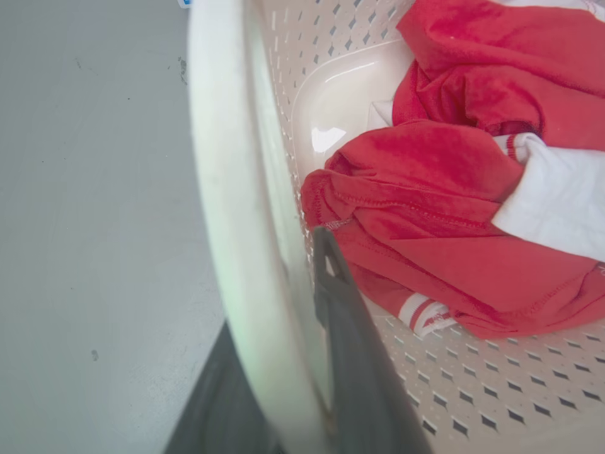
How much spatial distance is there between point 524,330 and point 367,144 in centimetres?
17.2

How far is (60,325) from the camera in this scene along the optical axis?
41.8 centimetres

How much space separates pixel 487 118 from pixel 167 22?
1.503ft

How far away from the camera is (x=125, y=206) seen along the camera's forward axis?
425mm

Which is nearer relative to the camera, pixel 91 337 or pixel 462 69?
pixel 462 69

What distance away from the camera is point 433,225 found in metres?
0.206

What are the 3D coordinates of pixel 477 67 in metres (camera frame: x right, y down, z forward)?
(0.117, -0.107, 0.198)

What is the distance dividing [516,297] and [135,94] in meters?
0.501

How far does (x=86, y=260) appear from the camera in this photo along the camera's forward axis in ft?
1.383

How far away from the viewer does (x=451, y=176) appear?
201 millimetres

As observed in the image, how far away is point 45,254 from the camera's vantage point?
42.2cm

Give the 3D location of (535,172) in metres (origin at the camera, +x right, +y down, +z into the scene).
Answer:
(0.135, -0.032, 0.173)

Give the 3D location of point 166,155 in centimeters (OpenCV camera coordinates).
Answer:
(-19.0, -10.0, 43.0)

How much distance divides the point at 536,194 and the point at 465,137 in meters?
0.054

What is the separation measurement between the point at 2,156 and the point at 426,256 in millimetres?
566

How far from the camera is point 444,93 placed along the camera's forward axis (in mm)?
214

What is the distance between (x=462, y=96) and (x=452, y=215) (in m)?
0.083

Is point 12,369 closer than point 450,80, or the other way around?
point 450,80

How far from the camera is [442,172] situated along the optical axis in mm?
203

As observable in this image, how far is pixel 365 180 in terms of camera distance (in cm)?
21.5

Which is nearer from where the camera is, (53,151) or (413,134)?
(413,134)
